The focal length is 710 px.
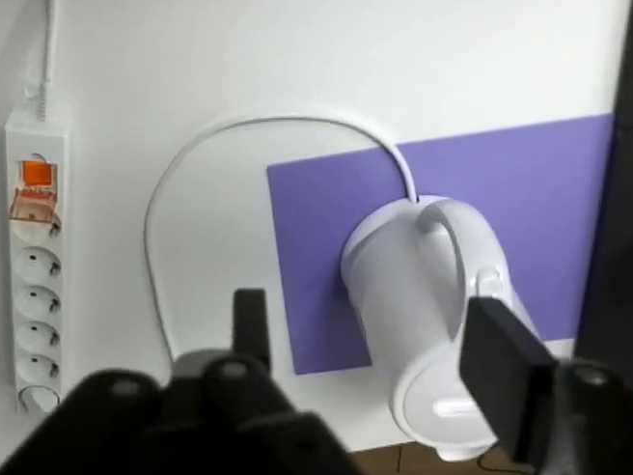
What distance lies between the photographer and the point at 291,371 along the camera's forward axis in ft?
2.448

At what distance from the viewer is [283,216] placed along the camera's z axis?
2.075ft

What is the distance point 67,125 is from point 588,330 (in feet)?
1.811

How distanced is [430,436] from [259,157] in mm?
261

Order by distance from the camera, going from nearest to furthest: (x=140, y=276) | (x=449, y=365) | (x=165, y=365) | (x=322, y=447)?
(x=322, y=447) → (x=449, y=365) → (x=140, y=276) → (x=165, y=365)

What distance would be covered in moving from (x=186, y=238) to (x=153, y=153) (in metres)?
0.089

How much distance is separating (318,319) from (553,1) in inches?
13.57

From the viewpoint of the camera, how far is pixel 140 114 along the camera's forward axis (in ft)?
1.830

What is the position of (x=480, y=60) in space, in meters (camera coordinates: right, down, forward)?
(0.126, -0.138, 0.575)

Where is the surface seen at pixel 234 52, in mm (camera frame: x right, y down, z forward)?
(-63, -141, 541)

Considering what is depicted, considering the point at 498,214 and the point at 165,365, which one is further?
the point at 165,365

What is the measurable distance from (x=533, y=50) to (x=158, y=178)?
1.036ft

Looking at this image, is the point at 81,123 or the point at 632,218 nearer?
the point at 81,123

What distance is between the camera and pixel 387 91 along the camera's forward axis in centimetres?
57.8

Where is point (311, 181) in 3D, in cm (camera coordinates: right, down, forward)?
(-0.6, -4.9, 61.6)

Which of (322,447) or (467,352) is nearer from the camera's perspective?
(322,447)

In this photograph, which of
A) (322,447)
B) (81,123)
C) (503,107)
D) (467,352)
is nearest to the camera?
(322,447)

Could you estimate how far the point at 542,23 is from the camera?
22.31 inches

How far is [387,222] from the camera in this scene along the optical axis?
2.050ft

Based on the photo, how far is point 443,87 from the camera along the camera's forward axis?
583 mm

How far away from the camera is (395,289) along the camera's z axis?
56.4 cm

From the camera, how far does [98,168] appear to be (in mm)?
579

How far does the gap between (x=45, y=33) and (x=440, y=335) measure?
361mm
